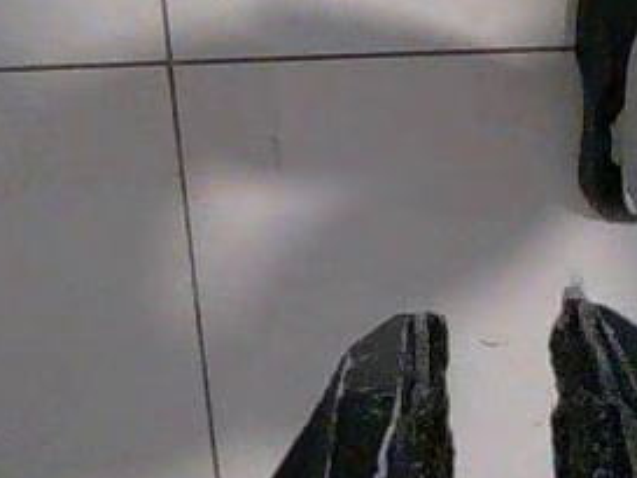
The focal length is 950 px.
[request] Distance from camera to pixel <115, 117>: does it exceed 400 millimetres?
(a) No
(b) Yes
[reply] b
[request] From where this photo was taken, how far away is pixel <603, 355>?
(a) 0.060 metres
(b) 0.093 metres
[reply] b
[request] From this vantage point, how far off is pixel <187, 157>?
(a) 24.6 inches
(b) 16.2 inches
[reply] a
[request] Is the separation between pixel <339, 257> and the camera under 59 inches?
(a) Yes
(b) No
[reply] a
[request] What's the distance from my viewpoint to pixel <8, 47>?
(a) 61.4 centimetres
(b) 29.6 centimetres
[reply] a
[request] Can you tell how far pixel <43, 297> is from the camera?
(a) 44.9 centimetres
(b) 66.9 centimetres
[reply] b
